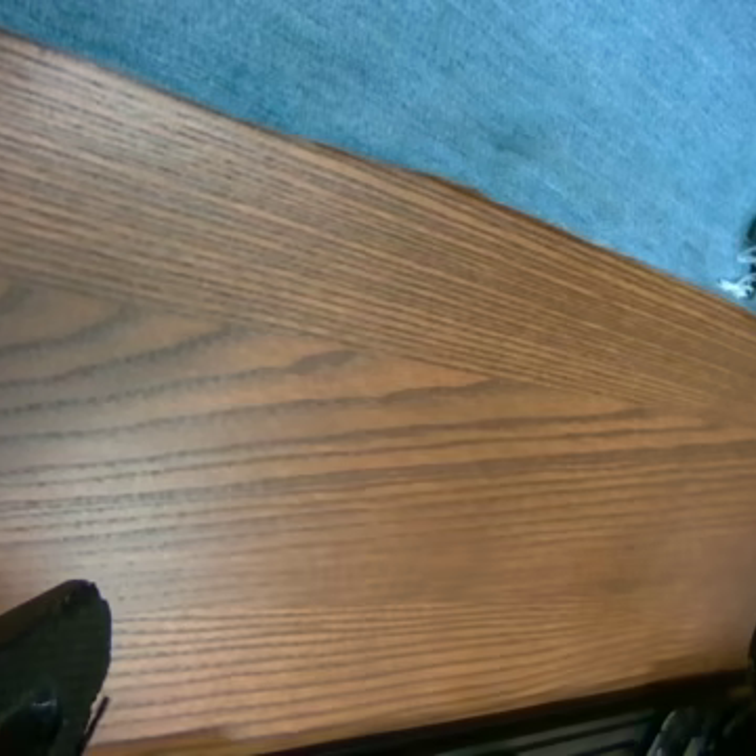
**Question:** The distance from the gripper fingertips to the denim near 612,108 is what? Give it in millimetres.
**Answer:** 241

